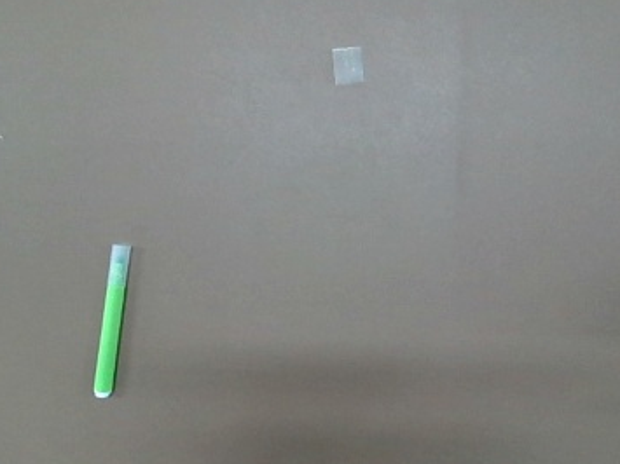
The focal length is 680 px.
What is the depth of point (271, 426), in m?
0.576
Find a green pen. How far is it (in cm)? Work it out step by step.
Position in the image: (119, 259)
Edge pixels: (102, 397), (121, 245)
Apparent size = √((121 - 102)² + (397 - 245)²) = 153 px
Actual size ≈ 13.3 cm
Depth = focal length × actual size / apparent size = 680 × 13.3 / 153 = 59.1 cm
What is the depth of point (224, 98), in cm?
56.6
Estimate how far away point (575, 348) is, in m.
0.557
